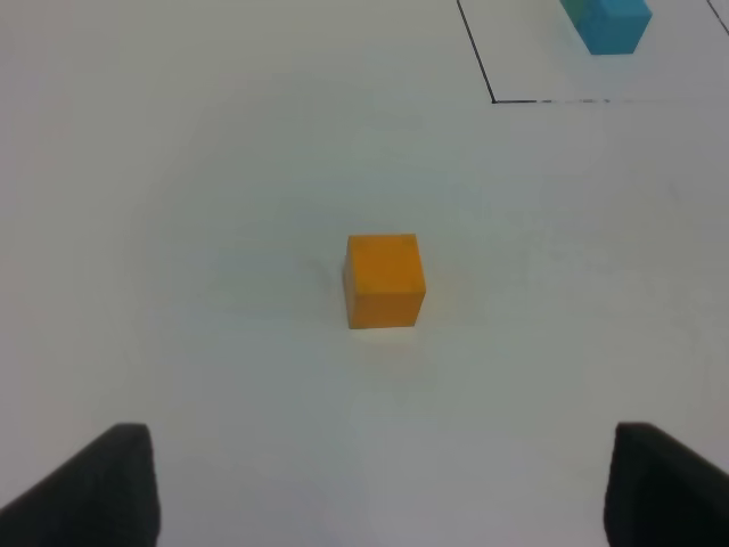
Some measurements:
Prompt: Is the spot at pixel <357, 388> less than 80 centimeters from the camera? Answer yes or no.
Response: yes

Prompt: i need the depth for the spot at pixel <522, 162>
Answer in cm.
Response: 49.6 centimeters

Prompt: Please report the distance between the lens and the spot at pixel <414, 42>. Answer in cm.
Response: 57.5 centimeters

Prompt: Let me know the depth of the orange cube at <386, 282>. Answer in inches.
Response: 14.2 inches

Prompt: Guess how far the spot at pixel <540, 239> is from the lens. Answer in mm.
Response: 449 millimeters

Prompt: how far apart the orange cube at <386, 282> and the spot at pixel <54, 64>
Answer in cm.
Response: 31.9 centimeters

